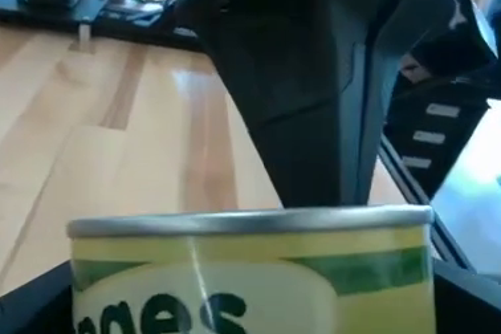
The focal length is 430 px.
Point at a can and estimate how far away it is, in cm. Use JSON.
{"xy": [253, 310], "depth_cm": 6.0}
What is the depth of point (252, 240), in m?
0.061
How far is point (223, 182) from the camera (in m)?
0.323
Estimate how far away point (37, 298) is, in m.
0.074
